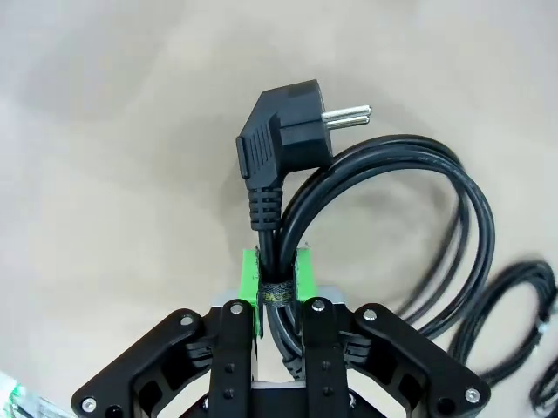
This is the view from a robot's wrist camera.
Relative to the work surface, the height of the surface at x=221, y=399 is twelve centimetres.
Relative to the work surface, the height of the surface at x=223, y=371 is eleven centimetres.
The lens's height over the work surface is eighteen centimetres.
